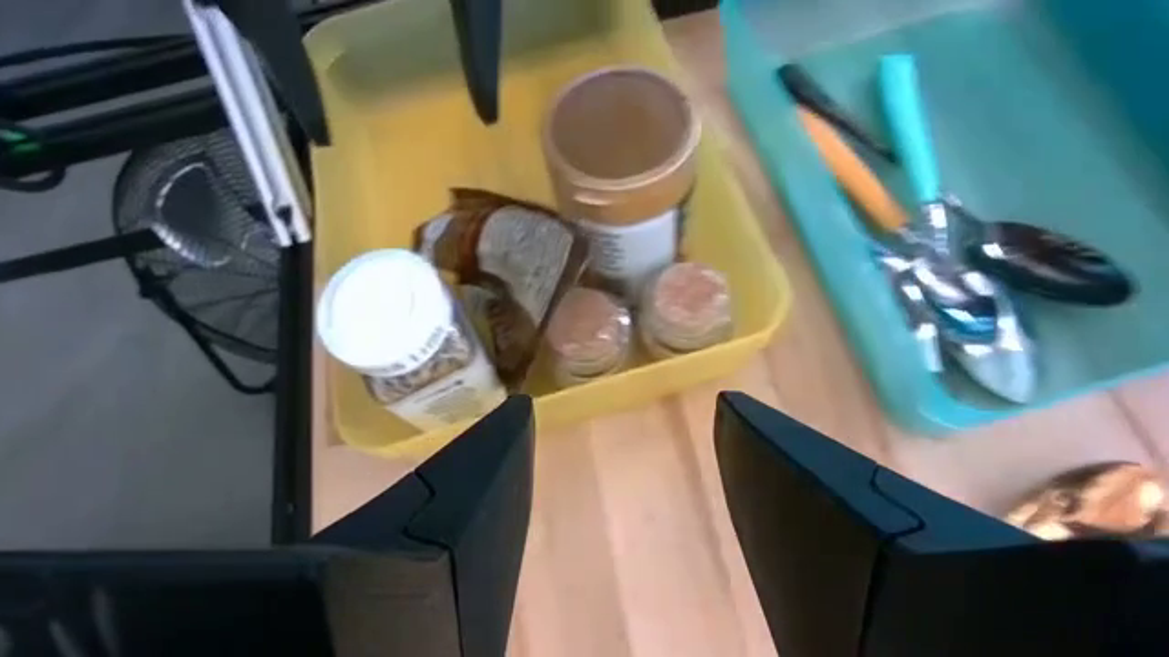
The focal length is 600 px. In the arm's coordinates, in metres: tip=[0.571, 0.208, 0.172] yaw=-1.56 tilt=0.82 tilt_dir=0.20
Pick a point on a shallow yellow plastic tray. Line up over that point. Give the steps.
Shallow yellow plastic tray: at (720, 356)
Where the gripper would land: (681, 534)
Gap right in the image ≈ 0.023 m
Gap up in the image ≈ 0.063 m
Image right, in the arm's axes = (cos(yaw), sin(yaw)) = (cos(-1.56), sin(-1.56)) = (0.011, -1.000)
Image up, in the arm's axes = (-sin(yaw), cos(yaw)) = (1.000, 0.011)
Move = gap right × image right + gap up × image up = 0.023 × (0.011, -1.000) + 0.063 × (1.000, 0.011) = (0.063, -0.022) m
New position = tip + move = (0.571, 0.208) + (0.063, -0.022) = (0.634, 0.186) m
Distance to move = √(0.063² + (-0.022)²) = 0.067 m
Lined up already (within 0.02 m)? 0.067 ≥ 0.02, so no
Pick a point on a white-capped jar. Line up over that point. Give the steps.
White-capped jar: at (389, 329)
Where the gripper would land: (681, 534)
Gap right in the image ≈ -0.087 m
Gap up in the image ≈ 0.054 m
Image right, in the arm's axes = (cos(yaw), sin(yaw)) = (cos(-1.56), sin(-1.56)) = (0.011, -1.000)
Image up, in the arm's axes = (-sin(yaw), cos(yaw)) = (1.000, 0.011)
Move = gap right × image right + gap up × image up = -0.087 × (0.011, -1.000) + 0.054 × (1.000, 0.011) = (0.053, 0.088) m
New position = tip + move = (0.571, 0.208) + (0.053, 0.088) = (0.624, 0.296) m
Distance to move = √(0.053² + 0.088²) = 0.103 m
Lined up already (within 0.02 m)? 0.103 ≥ 0.02, so no
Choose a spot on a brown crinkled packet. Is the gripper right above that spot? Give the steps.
Brown crinkled packet: at (508, 265)
Where the gripper would land: (681, 534)
Gap right in the image ≈ -0.066 m
Gap up in the image ≈ 0.110 m
Image right, in the arm's axes = (cos(yaw), sin(yaw)) = (cos(-1.56), sin(-1.56)) = (0.011, -1.000)
Image up, in the arm's axes = (-sin(yaw), cos(yaw)) = (1.000, 0.011)
Move = gap right × image right + gap up × image up = -0.066 × (0.011, -1.000) + 0.110 × (1.000, 0.011) = (0.109, 0.067) m
New position = tip + move = (0.571, 0.208) + (0.109, 0.067) = (0.680, 0.275) m
Distance to move = √(0.109² + 0.067²) = 0.128 m
Lined up (within 0.02 m)? 0.128 ≥ 0.02, so no
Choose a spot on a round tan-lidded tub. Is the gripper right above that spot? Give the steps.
Round tan-lidded tub: at (623, 148)
Where the gripper would land: (681, 534)
Gap right in the image ≈ -0.007 m
Gap up in the image ≈ 0.123 m
Image right, in the arm's axes = (cos(yaw), sin(yaw)) = (cos(-1.56), sin(-1.56)) = (0.011, -1.000)
Image up, in the arm's axes = (-sin(yaw), cos(yaw)) = (1.000, 0.011)
Move = gap right × image right + gap up × image up = -0.007 × (0.011, -1.000) + 0.123 × (1.000, 0.011) = (0.123, 0.008) m
New position = tip + move = (0.571, 0.208) + (0.123, 0.008) = (0.694, 0.216) m
Distance to move = √(0.123² + 0.008²) = 0.123 m
Lined up (within 0.02 m)? 0.123 ≥ 0.02, so no
